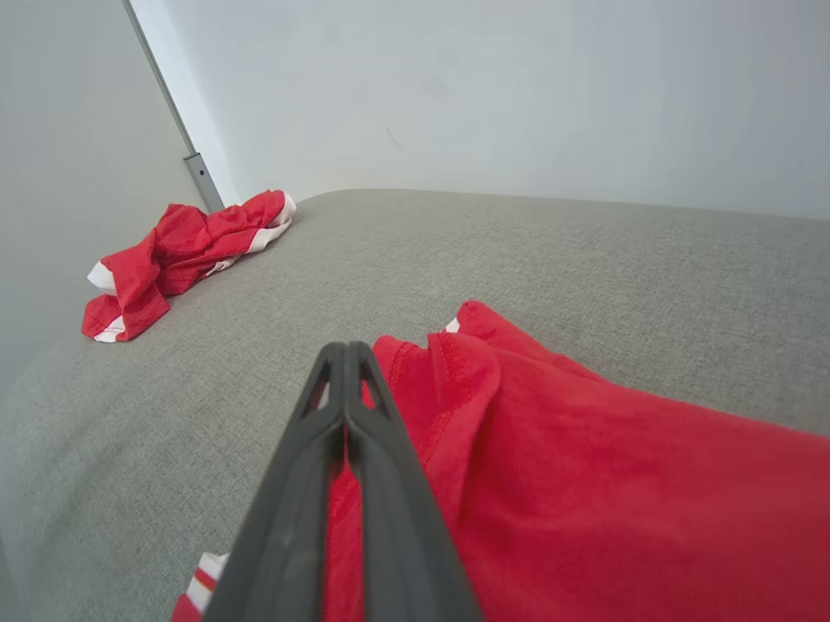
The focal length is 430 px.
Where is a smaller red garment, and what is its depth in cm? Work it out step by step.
Pixel: (194, 244)
Endpoints: (84, 317), (268, 191)
Apparent span = √((268 − 84)² + (317 − 191)²) = 223 px
Actual span ≈ 22.9 cm
Distance = focal length × actual span ÷ apparent span = 430 × 22.9 ÷ 223 = 44.2 cm
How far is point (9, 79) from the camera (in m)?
0.76
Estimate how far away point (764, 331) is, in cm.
17.9
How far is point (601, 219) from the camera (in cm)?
30.8
